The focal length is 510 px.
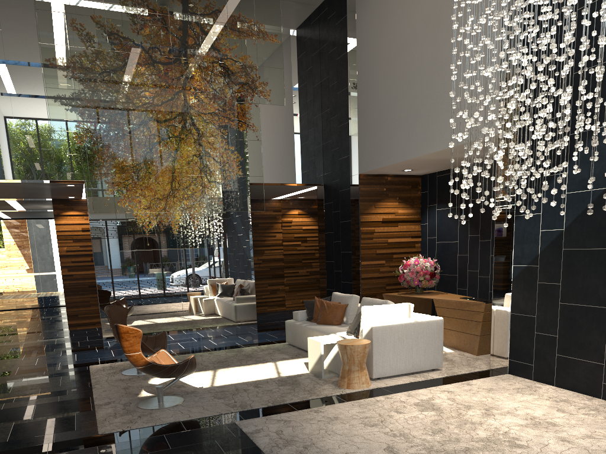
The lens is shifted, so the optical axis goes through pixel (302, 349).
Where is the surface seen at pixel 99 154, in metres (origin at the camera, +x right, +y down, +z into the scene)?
(-3.00, -2.87, 7.51)

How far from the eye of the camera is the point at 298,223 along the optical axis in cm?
1300

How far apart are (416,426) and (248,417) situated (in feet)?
5.28

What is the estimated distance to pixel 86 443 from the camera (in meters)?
4.46

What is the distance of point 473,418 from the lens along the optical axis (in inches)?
183

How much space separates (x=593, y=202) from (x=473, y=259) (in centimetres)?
337

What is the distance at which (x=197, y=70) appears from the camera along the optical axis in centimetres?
786

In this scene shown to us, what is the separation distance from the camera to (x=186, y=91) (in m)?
7.85

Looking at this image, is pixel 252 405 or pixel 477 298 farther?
pixel 477 298

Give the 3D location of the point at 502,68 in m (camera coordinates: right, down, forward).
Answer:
(1.58, -2.23, 4.05)

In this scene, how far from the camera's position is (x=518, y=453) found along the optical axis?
3.86 m

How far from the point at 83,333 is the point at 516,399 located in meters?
8.86

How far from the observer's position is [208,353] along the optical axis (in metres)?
8.05

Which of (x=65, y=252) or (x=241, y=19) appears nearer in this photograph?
(x=241, y=19)

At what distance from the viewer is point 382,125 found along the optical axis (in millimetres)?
7959

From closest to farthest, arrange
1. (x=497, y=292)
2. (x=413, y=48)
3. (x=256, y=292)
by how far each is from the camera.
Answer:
(x=497, y=292)
(x=413, y=48)
(x=256, y=292)

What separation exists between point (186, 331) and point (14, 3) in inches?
219

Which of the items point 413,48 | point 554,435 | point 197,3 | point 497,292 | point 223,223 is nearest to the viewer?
point 554,435

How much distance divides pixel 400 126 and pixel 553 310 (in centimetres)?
375

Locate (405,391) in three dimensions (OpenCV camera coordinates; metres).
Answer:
(1.14, 0.46, 5.65)

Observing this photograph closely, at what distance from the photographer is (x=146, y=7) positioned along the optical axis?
745 centimetres

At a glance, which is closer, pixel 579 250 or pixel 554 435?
pixel 554 435

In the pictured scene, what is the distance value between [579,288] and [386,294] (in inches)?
156
